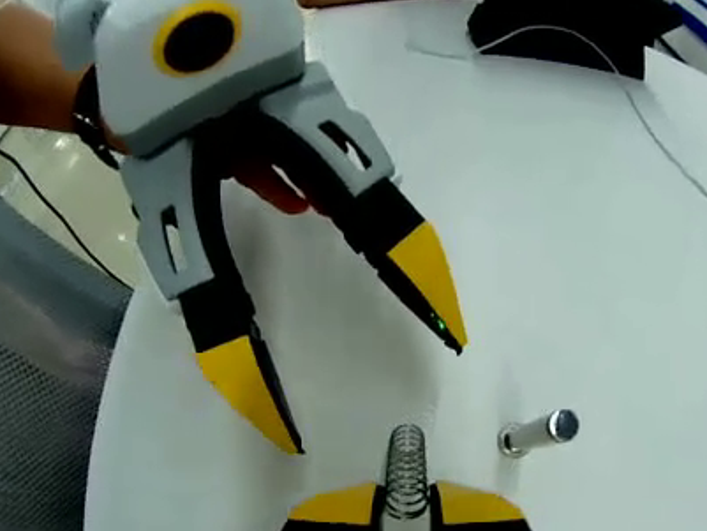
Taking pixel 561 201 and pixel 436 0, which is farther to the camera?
pixel 436 0

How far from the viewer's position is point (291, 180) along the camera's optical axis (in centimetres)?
16.7

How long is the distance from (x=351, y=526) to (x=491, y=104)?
313 millimetres

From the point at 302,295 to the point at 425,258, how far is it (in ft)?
0.296

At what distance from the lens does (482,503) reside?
80 mm

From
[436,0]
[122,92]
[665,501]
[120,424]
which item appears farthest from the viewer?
[436,0]

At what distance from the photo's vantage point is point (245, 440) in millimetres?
163

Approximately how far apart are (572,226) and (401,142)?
134mm

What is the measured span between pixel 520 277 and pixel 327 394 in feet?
0.402

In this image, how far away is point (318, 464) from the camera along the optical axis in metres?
0.154

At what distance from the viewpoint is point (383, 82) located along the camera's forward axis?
31.0cm

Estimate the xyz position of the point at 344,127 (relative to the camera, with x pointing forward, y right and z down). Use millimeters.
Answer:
(138, -5, -54)

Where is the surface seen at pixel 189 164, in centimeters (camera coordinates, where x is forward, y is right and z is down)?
(13.0, -6.3, -3.9)

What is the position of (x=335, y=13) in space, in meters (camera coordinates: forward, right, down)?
(0.433, -0.038, -0.352)

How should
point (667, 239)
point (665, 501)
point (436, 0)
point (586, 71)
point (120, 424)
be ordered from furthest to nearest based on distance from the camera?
point (436, 0) > point (586, 71) > point (667, 239) > point (120, 424) > point (665, 501)

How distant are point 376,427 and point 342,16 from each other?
0.488m

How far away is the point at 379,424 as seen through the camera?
161 millimetres

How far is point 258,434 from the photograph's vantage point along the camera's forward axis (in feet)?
0.537

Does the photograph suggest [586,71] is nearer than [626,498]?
No

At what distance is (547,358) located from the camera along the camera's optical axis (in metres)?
0.167

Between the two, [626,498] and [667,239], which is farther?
[667,239]

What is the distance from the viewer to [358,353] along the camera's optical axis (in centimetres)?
18.0

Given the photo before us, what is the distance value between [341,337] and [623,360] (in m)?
0.156
